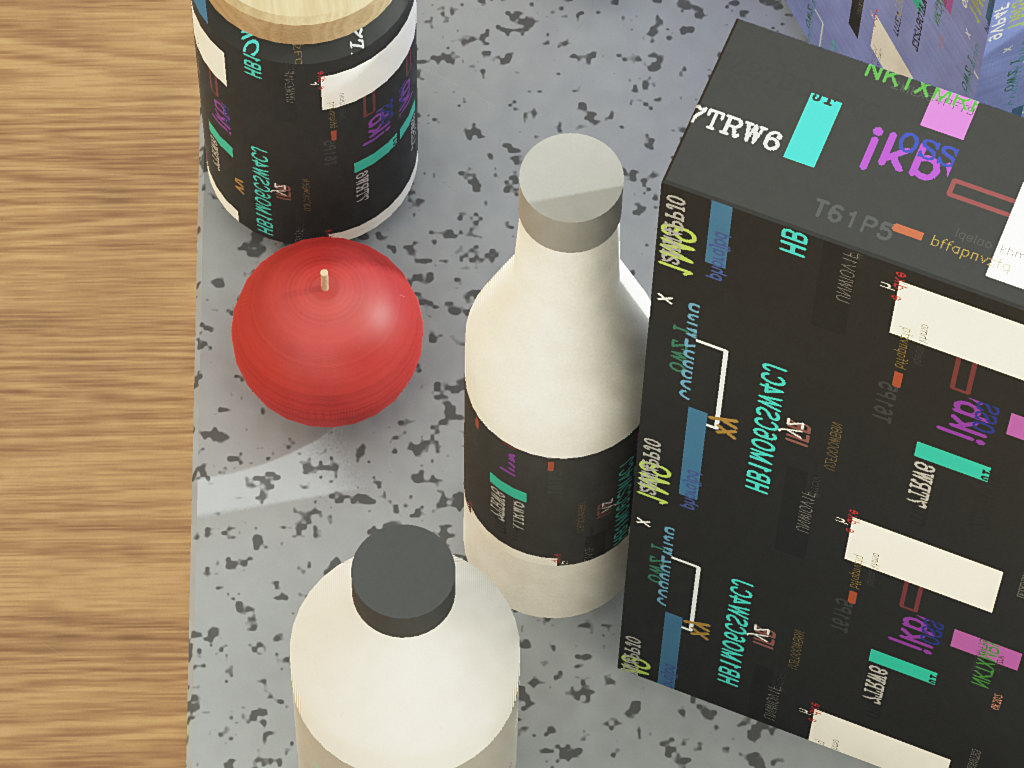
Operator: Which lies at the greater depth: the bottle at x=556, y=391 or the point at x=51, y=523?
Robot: The point at x=51, y=523.
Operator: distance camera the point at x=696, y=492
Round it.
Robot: 4 ft.
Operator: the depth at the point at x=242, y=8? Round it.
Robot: 4 ft.
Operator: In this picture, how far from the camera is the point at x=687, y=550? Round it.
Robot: 4 ft.
